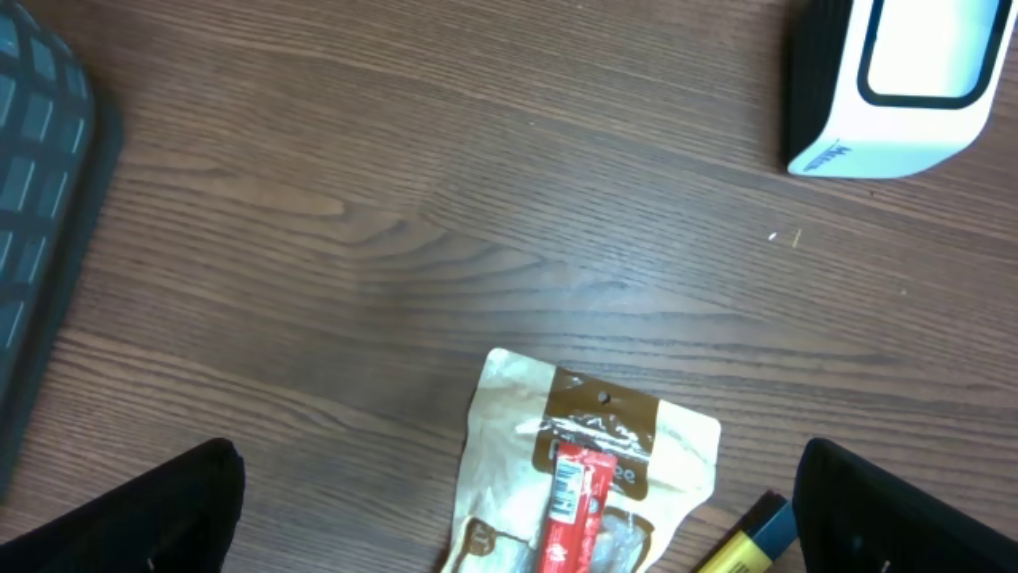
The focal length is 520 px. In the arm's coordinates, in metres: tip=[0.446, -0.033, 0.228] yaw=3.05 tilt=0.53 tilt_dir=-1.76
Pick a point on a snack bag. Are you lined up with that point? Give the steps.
Snack bag: at (543, 406)
Going straight down, the gripper lands at: (489, 367)
Gap right in the image ≈ 0.033 m
Gap up in the image ≈ -0.023 m
Image right, in the arm's axes = (cos(yaw), sin(yaw)) = (cos(3.05), sin(3.05)) = (-0.996, 0.091)
Image up, in the arm's axes = (-sin(yaw), cos(yaw)) = (-0.091, -0.996)
Move = gap right * image right + gap up * image up = 0.033 * (-0.996, 0.091) + (-0.023) * (-0.091, -0.996) = (-0.031, 0.026) m
Target = tip + move = (0.446, -0.033) + (-0.031, 0.026) = (0.415, -0.007) m
Length of the move = sqrt((-0.031)^2 + 0.026^2) = 0.040 m
Lined up (within 0.02 m)? 0.040 >= 0.02, so no
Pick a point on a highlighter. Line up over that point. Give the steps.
Highlighter: at (761, 540)
Going straight down, the gripper lands at: (489, 367)
Gap right in the image ≈ 0.166 m
Gap up in the image ≈ -0.104 m
Image right, in the arm's axes = (cos(yaw), sin(yaw)) = (cos(3.05), sin(3.05)) = (-0.996, 0.091)
Image up, in the arm's axes = (-sin(yaw), cos(yaw)) = (-0.091, -0.996)
Move = gap right * image right + gap up * image up = 0.166 * (-0.996, 0.091) + (-0.104) * (-0.091, -0.996) = (-0.156, 0.119) m
Target = tip + move = (0.446, -0.033) + (-0.156, 0.119) = (0.290, 0.086) m
Length of the move = sqrt((-0.156)^2 + 0.119^2) = 0.196 m
Lined up before moving (within 0.02 m)? 0.196 >= 0.02, so no
